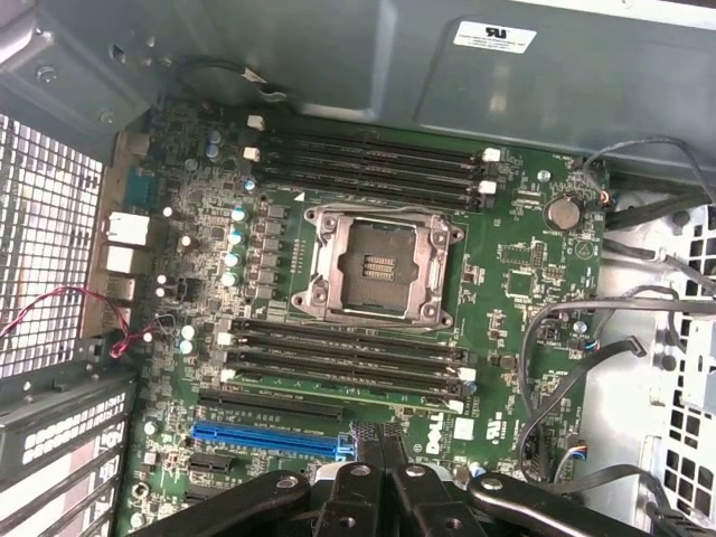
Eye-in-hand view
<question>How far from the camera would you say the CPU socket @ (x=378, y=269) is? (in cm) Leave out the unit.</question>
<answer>28.2</answer>
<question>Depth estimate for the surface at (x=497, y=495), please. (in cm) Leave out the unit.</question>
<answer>9.5</answer>
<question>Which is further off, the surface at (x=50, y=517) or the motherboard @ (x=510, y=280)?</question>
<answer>motherboard @ (x=510, y=280)</answer>
